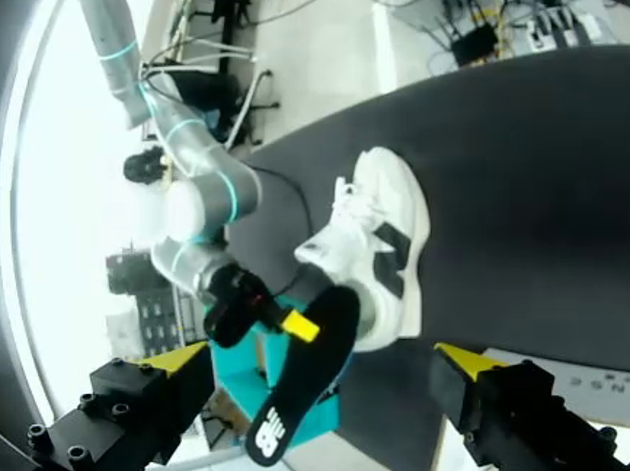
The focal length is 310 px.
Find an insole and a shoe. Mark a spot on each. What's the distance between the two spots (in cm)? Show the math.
Insole: at (315, 364), depth ≈ 34.1 cm
Shoe: at (373, 239), depth ≈ 40.0 cm
Gap in the image plane ≈ 16.5 cm
Depth gap = 40.0 − 34.1 = 5.9 cm
Total distance = √(gap in the image plane² + depth gap²) = √(16.5² + 5.9²) = 17.5 cm
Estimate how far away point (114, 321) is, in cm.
231.5
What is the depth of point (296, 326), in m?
0.37
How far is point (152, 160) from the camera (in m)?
2.59
